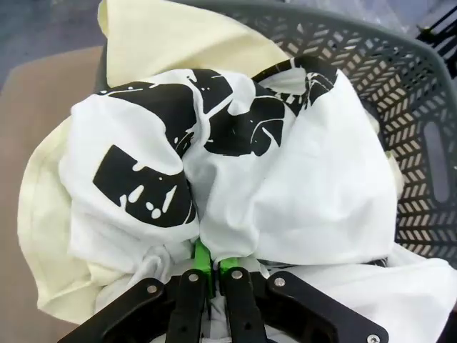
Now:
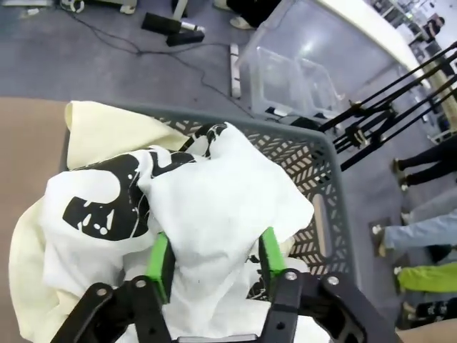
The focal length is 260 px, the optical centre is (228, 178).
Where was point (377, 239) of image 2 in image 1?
out of view
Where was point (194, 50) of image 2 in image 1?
out of view
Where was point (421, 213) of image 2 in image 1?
out of view
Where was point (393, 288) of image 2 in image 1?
out of view
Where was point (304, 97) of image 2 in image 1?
hidden
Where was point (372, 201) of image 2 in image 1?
out of view
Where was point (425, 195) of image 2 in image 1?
out of view
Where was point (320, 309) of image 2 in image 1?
on the gripper
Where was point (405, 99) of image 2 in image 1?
out of view
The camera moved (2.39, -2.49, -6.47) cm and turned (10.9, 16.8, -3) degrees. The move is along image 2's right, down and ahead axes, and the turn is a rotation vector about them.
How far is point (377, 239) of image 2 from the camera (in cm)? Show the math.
Match in image 1: out of view, so can't triangulate
Depth by eye: about 181.3 cm
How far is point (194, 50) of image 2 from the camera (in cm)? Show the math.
Match in image 1: out of view, so can't triangulate
Depth by eye: about 166.0 cm
